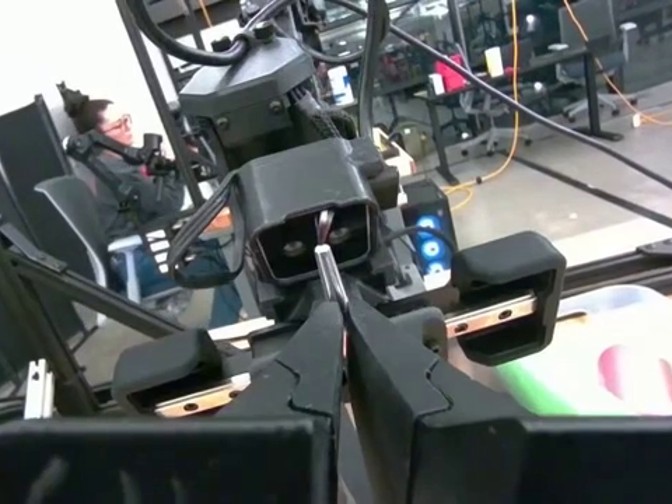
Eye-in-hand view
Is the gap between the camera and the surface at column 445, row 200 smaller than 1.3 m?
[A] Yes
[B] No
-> B
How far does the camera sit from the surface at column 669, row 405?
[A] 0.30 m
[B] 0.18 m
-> A
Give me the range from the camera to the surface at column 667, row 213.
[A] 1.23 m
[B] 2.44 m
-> B
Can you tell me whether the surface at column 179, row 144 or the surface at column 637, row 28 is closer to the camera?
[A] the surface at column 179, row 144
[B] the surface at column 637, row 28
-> A
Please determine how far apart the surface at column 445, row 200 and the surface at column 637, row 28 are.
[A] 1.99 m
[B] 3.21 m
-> B
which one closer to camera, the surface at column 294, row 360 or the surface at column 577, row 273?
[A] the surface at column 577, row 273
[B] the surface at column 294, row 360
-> B
